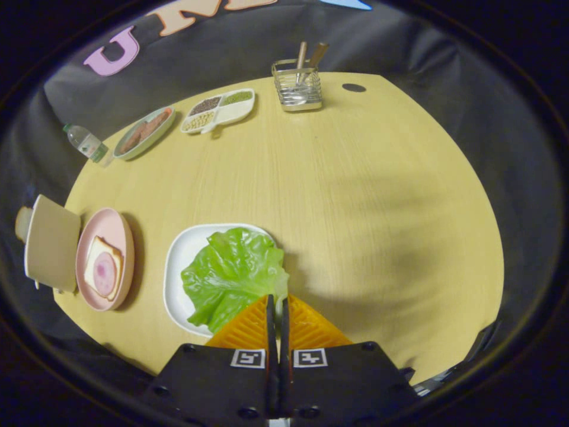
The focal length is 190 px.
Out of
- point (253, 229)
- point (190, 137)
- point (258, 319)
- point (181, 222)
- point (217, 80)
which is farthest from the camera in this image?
point (217, 80)

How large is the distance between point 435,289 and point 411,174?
17.0 cm

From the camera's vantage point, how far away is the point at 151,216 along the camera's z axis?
0.843 ft

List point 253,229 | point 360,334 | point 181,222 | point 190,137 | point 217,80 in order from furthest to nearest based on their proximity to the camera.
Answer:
point 217,80, point 190,137, point 181,222, point 253,229, point 360,334

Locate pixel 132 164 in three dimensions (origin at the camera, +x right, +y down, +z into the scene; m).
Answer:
(-0.360, -0.139, 0.345)

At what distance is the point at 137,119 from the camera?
1.853ft

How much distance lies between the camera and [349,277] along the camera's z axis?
0.172 metres

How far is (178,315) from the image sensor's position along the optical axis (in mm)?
171

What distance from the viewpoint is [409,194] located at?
0.671 feet

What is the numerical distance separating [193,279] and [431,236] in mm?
259

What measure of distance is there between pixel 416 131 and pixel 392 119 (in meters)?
0.053

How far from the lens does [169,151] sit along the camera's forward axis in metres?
0.330

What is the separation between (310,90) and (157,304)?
0.447 meters

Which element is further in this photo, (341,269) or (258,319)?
(341,269)

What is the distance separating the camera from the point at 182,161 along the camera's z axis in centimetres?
30.6

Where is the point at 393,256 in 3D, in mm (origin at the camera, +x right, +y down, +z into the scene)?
(112, 49, 173)

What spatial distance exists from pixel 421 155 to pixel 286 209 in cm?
22.9

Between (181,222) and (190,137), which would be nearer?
(181,222)

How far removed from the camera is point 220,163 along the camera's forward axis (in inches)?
11.09

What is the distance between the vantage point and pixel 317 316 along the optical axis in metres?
0.103

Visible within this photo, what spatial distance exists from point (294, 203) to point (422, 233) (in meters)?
0.155

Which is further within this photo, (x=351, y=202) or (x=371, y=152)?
(x=371, y=152)

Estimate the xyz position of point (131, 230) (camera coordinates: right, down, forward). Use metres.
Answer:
(-0.259, 0.029, 0.253)
